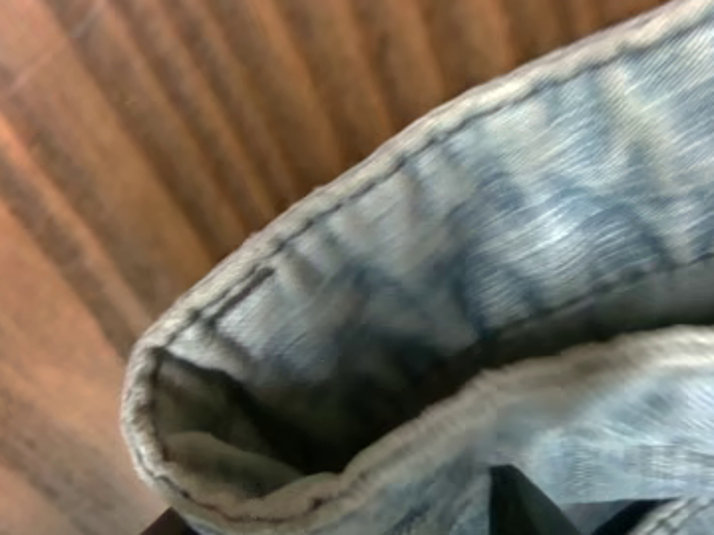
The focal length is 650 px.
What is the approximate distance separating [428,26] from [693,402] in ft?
0.24

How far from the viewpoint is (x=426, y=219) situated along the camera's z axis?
3.38 inches

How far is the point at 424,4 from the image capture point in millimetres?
75

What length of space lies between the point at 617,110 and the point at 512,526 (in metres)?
0.05

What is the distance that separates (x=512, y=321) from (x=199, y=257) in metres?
0.05

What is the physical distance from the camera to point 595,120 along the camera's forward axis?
0.265ft

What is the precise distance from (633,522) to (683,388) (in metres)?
0.04

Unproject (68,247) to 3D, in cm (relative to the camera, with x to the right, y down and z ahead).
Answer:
(-3.8, -0.3, 8.5)

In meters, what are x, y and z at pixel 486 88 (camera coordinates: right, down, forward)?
(0.016, -0.022, 0.080)

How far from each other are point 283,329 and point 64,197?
33 mm

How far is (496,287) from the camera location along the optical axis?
9.5 cm

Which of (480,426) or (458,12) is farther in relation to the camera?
(480,426)

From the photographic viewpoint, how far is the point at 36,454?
10.6 centimetres

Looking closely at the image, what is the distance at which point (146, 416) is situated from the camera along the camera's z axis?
0.285 feet

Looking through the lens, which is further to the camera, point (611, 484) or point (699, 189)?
point (611, 484)

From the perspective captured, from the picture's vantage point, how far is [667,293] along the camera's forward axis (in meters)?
0.10

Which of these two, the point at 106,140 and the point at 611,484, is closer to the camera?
the point at 106,140

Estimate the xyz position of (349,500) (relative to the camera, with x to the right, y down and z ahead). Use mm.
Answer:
(-1, 32, 88)

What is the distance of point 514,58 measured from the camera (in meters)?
0.08

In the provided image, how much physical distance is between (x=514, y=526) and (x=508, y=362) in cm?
2.9

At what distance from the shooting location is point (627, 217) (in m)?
0.09
